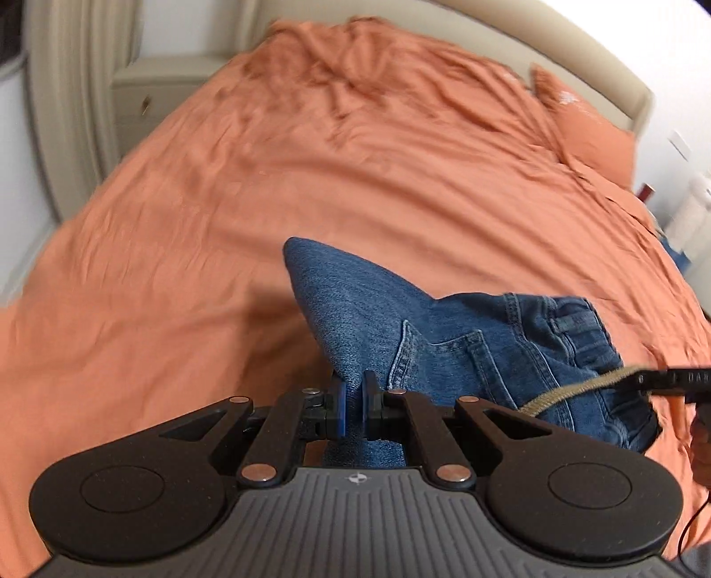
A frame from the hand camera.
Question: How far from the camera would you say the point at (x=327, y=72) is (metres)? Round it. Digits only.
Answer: 0.68

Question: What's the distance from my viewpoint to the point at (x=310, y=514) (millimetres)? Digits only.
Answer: 49

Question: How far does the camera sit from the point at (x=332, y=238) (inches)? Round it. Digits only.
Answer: 13

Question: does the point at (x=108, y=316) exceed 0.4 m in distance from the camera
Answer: nope

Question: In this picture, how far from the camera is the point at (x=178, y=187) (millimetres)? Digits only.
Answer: 326

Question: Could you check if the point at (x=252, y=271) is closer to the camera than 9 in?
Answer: nope

